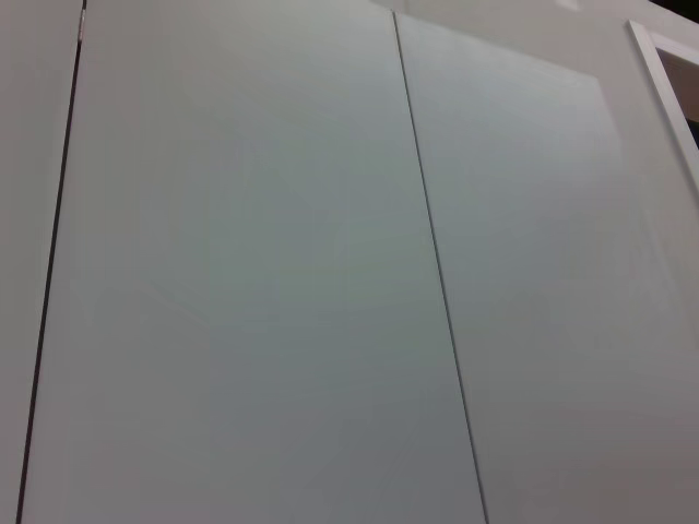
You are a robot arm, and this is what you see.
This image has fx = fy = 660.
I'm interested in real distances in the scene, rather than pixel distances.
| direct distance the spot at (613, 195)–the spot at (358, 91) | 0.455 metres |
| measured distance the spot at (187, 368) to the spot at (530, 114) | 0.700 metres |
| range the spot at (652, 364) to the spot at (618, 83) | 0.586 metres |
| the spot at (618, 83) camera depth | 1.234 metres |
| depth of the spot at (187, 368) | 0.568 metres |
| depth to the spot at (358, 91) | 0.851 metres |
| the spot at (652, 364) compared to the spot at (165, 389), nearer | The spot at (165, 389) |
| camera-to-spot at (530, 114) distance | 1.031 metres |
